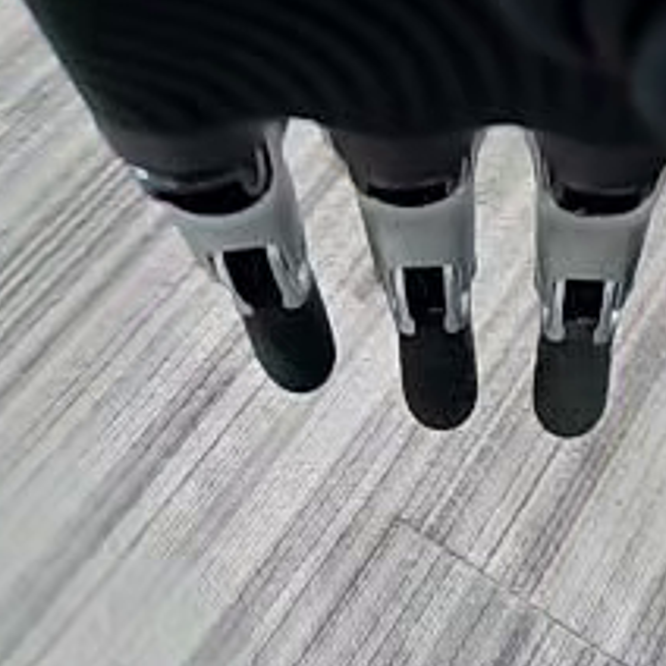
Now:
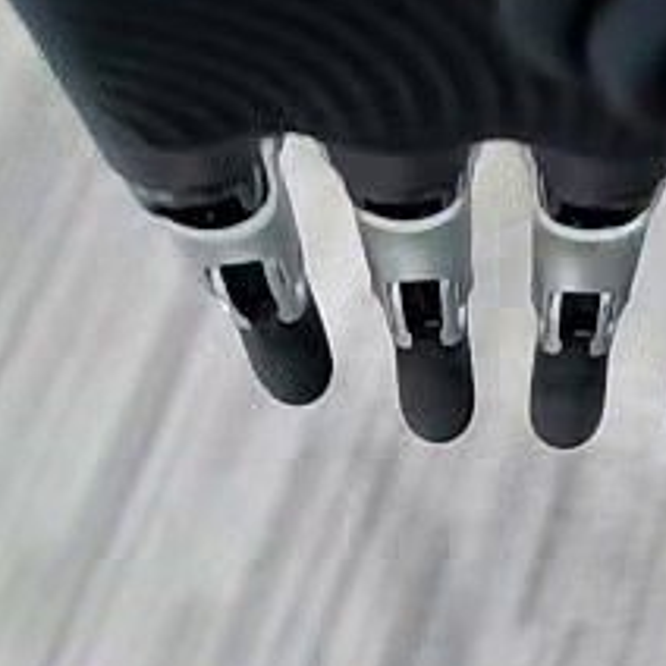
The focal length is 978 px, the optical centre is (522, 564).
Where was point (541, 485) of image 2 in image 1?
[491, 636]
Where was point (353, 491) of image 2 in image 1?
[310, 602]
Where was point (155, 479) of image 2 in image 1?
[120, 546]
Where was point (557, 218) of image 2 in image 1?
on the gripper
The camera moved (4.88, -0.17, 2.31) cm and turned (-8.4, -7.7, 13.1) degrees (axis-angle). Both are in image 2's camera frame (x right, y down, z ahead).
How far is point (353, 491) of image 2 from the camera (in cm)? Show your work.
Same point in image 1: (310, 602)
Lens distortion: small
Without the rotation = (310, 602) rotated by (8.4, 7.7, -13.1) degrees = (441, 491)
Shift in x = 441 - 353 = 88 px
Pixels from centre = 441 - 522 = -81 px
Depth = (focal length * move right - pixels from centre * move ahead) / shift = (978 * 4.88 - (-81) * 2.31) / 88 = (4772.64 - (-187.11)) / 88 = 4959.75 / 88 = 56.4 cm
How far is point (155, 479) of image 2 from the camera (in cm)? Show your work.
Same point in image 1: (120, 546)
Lens distortion: small
Without the rotation = (120, 546) rotated by (8.4, 7.7, -13.1) degrees = (253, 480)
Shift in x = 253 - 155 = 98 px
Pixels from centre = 253 - 522 = -269 px
Depth = (focal length * move right - pixels from centre * move ahead) / shift = (978 * 4.88 - (-269) * 2.31) / 98 = (4772.64 - (-621.39)) / 98 = 5394.03 / 98 = 55.0 cm
